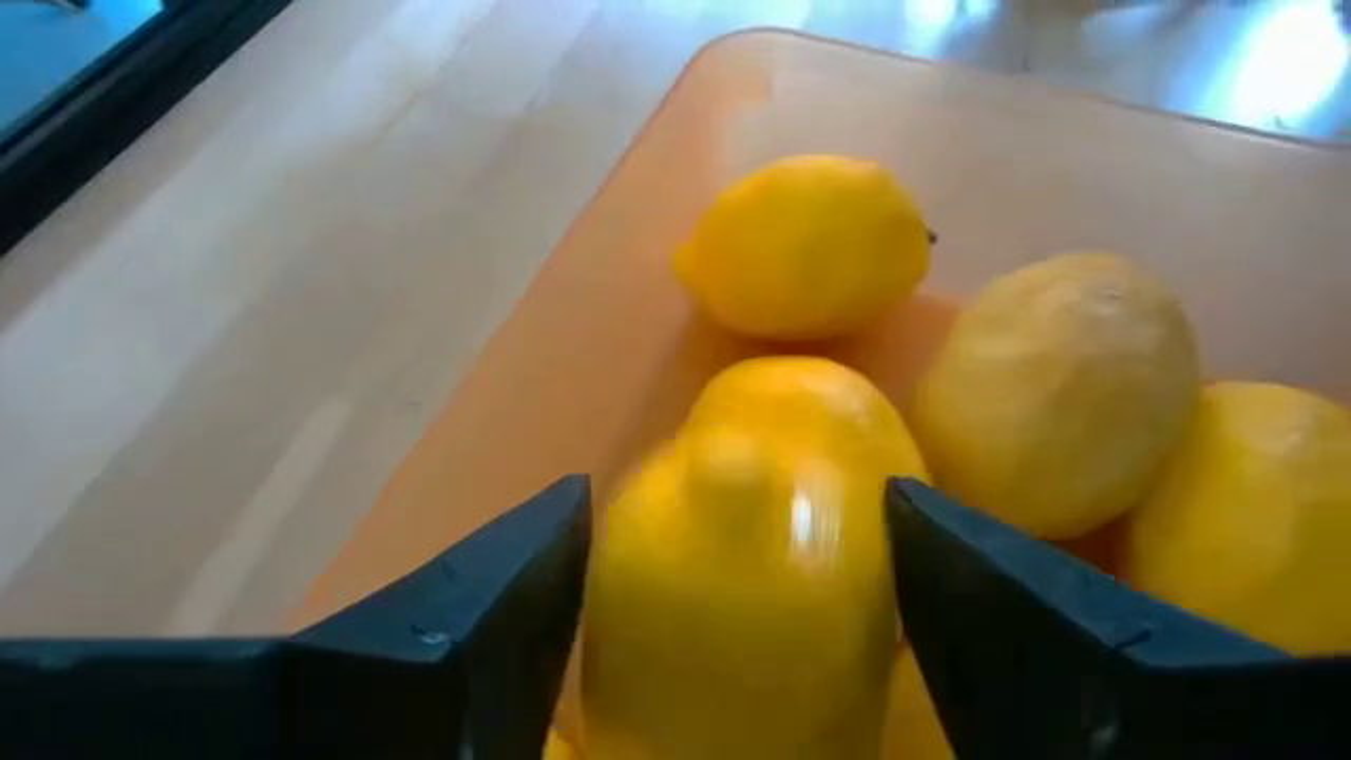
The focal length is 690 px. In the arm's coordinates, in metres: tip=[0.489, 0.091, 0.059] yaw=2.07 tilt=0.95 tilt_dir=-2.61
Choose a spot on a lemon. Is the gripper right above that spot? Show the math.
Lemon: pixel (737, 560)
Going straight down, the gripper lands at: (744, 506)
Gap right in the image ≈ -0.001 m
Gap up in the image ≈ -0.015 m
Image right, in the arm's axes = (cos(yaw), sin(yaw)) = (cos(2.07), sin(2.07)) = (-0.479, 0.878)
Image up, in the arm's axes = (-sin(yaw), cos(yaw)) = (-0.878, -0.479)
Move = gap right * image right + gap up * image up = -0.001 * (-0.479, 0.878) + (-0.015) * (-0.878, -0.479) = (0.014, 0.006) m
Goal = tip + move = (0.489, 0.091) + (0.014, 0.006) = (0.503, 0.097) m
Length of the move = sqrt(0.014^2 + 0.006^2) = 0.015 m
Lined up (within 0.02 m)? 0.015 < 0.02, so yes
